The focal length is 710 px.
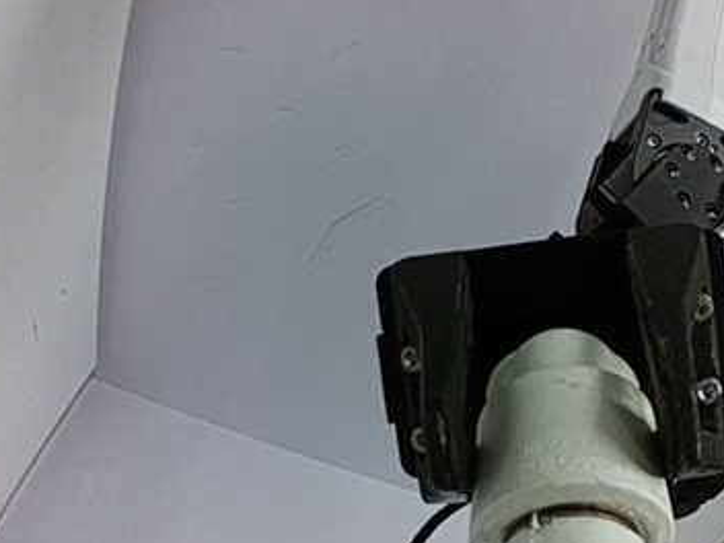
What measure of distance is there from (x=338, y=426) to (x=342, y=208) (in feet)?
1.115

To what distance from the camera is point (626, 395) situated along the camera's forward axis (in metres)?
0.126

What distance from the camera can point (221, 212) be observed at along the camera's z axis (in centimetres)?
79.5

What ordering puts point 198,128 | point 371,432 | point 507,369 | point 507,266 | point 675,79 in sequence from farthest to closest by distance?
point 371,432
point 198,128
point 675,79
point 507,266
point 507,369

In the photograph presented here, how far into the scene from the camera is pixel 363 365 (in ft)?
2.915

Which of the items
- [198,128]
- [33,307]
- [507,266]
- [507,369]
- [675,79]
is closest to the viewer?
[507,369]

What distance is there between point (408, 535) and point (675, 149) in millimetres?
792

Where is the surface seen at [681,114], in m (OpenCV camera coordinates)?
(0.138, -0.071, 0.283)

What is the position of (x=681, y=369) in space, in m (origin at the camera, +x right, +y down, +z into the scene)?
(0.058, 0.018, 0.119)

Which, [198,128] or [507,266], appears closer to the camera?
[507,266]

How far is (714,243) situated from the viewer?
0.167 metres

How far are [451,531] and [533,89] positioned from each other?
24.87 inches

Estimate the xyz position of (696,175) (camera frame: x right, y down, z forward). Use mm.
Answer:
(138, -41, 270)

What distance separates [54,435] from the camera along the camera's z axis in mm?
872

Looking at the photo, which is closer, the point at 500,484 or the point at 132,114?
the point at 500,484

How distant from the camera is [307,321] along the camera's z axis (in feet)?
2.825

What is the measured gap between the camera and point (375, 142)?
2.363 feet

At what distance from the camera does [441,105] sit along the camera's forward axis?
68.7cm

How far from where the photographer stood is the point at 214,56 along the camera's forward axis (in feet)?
2.290

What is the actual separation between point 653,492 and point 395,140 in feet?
2.070

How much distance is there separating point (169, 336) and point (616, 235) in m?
0.803

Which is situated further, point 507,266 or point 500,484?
point 507,266

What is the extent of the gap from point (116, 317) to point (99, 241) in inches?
4.87
